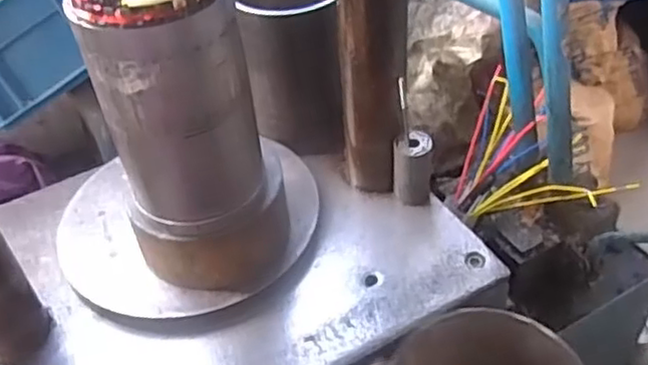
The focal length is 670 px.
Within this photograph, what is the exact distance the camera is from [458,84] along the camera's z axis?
90.3 cm

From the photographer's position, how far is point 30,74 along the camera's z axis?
30.97 inches

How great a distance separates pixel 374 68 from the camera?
635 millimetres

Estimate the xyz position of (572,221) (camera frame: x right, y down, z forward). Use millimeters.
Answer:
(294, 46, 796)

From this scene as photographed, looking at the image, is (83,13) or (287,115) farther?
(287,115)

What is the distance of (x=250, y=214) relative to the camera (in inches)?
23.59

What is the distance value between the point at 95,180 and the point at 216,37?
0.34m

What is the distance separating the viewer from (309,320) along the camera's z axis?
61.5 cm

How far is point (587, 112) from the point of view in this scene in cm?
126.4

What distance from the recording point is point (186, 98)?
48.9 cm

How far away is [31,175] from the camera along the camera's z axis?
89.2 cm

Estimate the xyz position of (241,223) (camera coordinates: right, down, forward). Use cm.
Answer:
(-7.3, 3.6, 59.4)

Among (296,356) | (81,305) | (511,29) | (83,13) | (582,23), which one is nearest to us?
(83,13)

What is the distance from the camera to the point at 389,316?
2.010 ft

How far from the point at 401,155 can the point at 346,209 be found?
87 mm

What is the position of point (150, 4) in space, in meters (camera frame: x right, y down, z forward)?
(-0.116, -0.119, 0.449)

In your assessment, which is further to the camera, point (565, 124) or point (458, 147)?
point (458, 147)

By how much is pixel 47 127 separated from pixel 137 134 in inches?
28.92

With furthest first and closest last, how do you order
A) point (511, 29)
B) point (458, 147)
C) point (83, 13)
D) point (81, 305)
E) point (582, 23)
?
point (582, 23), point (458, 147), point (511, 29), point (81, 305), point (83, 13)

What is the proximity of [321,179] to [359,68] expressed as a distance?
159mm

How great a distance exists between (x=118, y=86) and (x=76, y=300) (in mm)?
265

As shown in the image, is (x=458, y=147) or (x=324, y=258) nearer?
(x=324, y=258)

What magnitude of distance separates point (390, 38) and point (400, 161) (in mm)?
130
